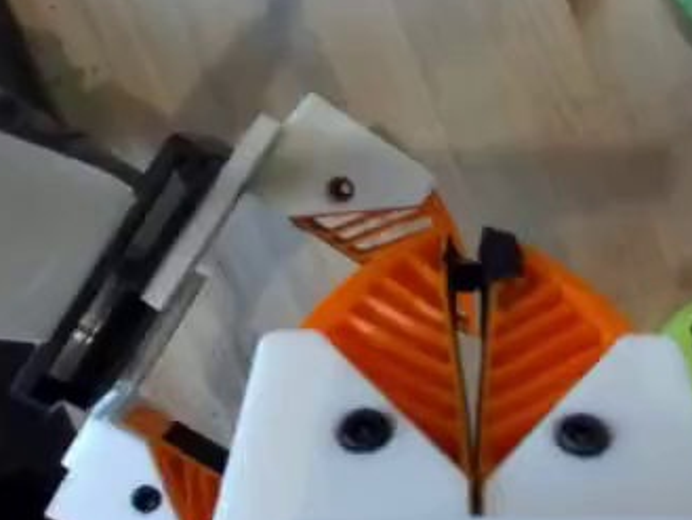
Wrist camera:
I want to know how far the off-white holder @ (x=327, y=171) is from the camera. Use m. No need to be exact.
That's 0.27 metres.
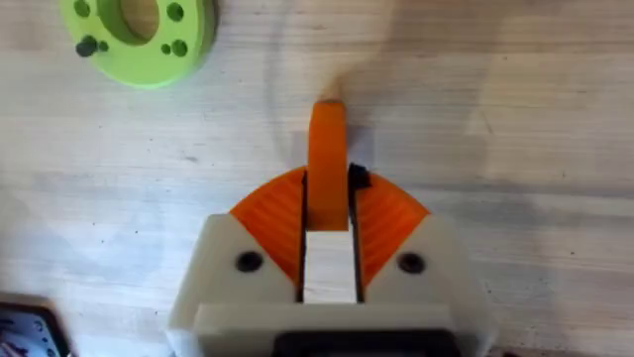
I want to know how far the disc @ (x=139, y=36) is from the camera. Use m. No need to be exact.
That's 0.25 metres.
